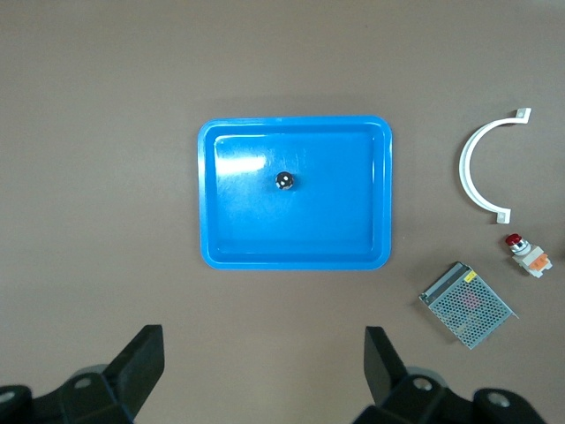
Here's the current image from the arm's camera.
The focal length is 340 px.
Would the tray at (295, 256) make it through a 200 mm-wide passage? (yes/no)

No

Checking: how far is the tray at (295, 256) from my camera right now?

623 mm.

